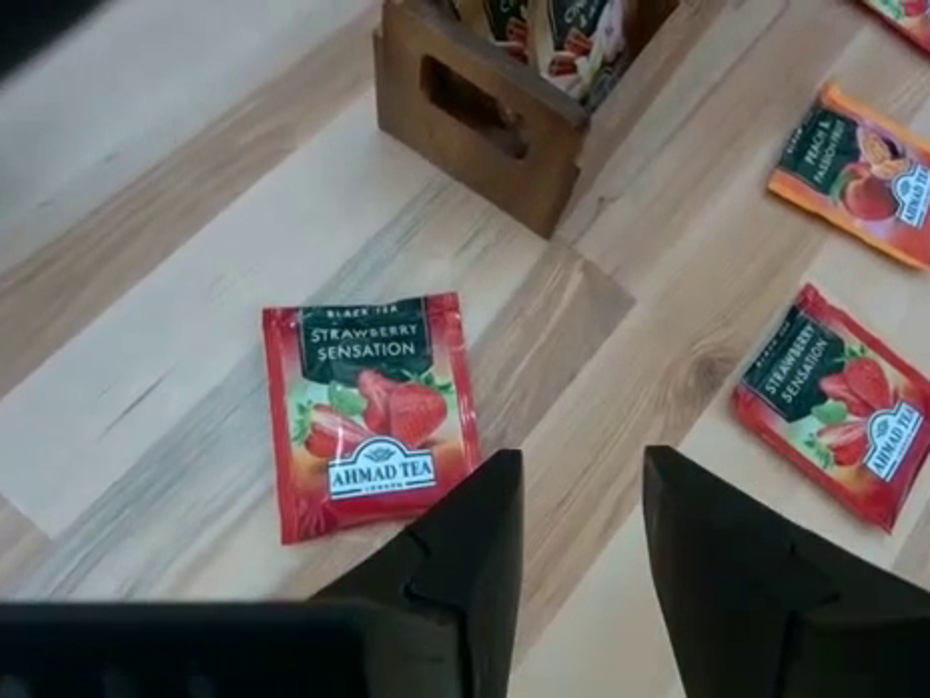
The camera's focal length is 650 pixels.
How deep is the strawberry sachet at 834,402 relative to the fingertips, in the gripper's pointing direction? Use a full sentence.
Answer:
Depth-wise, along the approach, the strawberry sachet at 834,402 lies in front of the fingers by 4.9 inches.
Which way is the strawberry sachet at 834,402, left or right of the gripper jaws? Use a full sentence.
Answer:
Horizontally, the strawberry sachet at 834,402 is offset from the gripper to the right.
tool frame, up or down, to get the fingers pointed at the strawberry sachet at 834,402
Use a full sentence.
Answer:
In the end effector's frame, the vertical direction toward the strawberry sachet at 834,402 is down.
